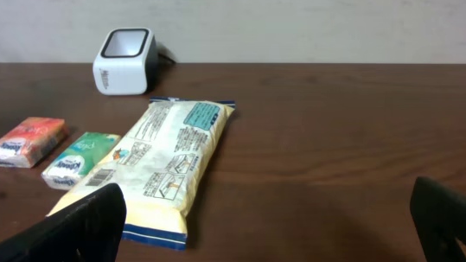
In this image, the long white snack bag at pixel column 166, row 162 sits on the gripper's left.
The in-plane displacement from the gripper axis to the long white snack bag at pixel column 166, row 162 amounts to 10 cm to the left and 10 cm down.
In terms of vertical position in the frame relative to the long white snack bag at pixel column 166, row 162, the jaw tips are further down.
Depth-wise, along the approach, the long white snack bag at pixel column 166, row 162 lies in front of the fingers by 17 cm.
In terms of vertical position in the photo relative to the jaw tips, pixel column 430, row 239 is further down.
